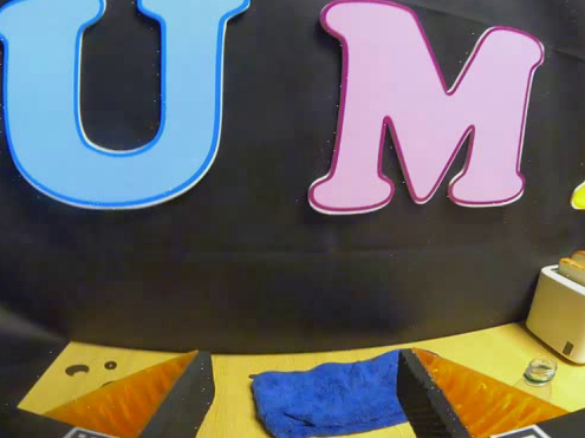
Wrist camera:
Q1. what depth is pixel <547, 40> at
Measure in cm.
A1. 42.8 centimeters

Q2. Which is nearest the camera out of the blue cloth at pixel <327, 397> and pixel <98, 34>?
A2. pixel <98, 34>

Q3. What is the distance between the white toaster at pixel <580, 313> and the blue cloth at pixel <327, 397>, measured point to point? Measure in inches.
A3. 18.0 inches

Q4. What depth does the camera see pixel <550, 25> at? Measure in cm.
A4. 41.9 centimeters

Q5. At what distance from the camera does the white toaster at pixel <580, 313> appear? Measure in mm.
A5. 499 millimeters

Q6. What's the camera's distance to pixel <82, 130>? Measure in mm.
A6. 390 millimeters

